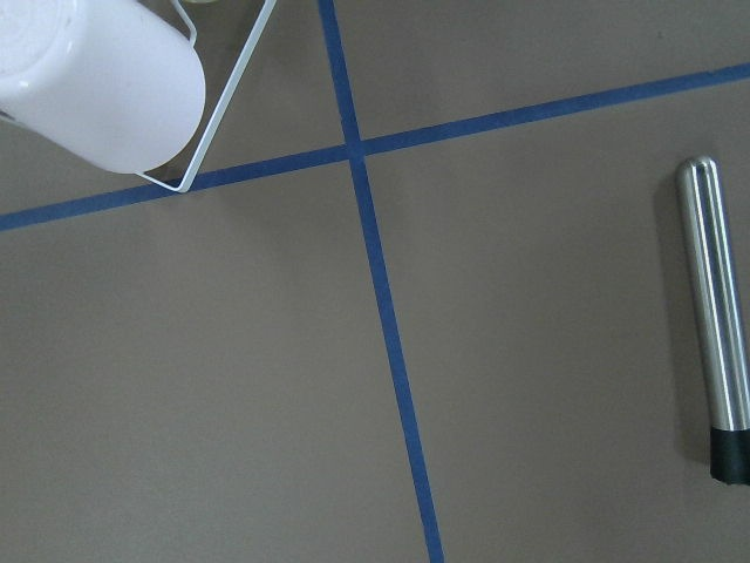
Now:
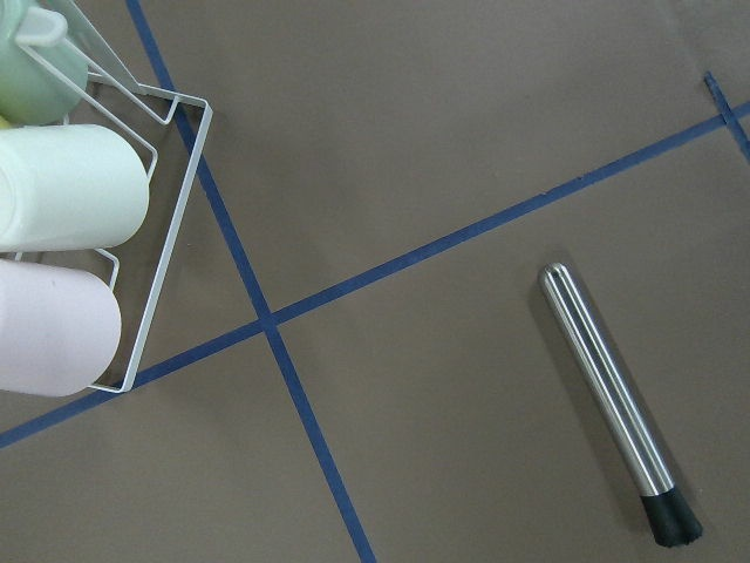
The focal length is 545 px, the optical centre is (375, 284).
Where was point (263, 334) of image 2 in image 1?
[347, 163]
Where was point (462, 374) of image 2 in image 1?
[559, 259]
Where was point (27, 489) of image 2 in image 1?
[60, 274]
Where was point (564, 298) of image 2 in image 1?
[702, 200]
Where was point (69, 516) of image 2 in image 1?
[103, 312]
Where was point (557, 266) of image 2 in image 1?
[705, 161]
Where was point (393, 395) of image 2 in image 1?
[477, 265]
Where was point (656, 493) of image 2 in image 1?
[731, 428]
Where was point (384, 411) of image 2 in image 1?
[464, 279]
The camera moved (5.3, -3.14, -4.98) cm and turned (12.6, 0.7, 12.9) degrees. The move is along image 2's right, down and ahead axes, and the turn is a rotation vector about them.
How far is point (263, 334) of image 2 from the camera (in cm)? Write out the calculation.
Match in image 1: (347, 163)
Lens distortion: small
Corrected for the turn = (347, 163) rotated by (-12.6, -0.7, -12.9) degrees = (329, 294)
Disparity in x = 329 - 263 = 66 px
Pixels from centre = 329 - 375 = -46 px
Depth = (focal length * move right - pixels from centre * move ahead) / disparity = (545 * 5.3 - (-46) * (-4.98)) / 66 = (2888.5 - 229.08) / 66 = 2659.42 / 66 = 40.3 cm
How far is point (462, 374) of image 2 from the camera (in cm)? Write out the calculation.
Match in image 1: (559, 259)
Lens distortion: small
Corrected for the turn = (559, 259) rotated by (-12.6, -0.7, -12.9) degrees = (556, 338)
Disparity in x = 556 - 462 = 94 px
Pixels from centre = 556 - 375 = 181 px
Depth = (focal length * move right - pixels from centre * move ahead) / disparity = (545 * 5.3 - 181 * (-4.98)) / 94 = (2888.5 - (-901.38)) / 94 = 3789.88 / 94 = 40.3 cm
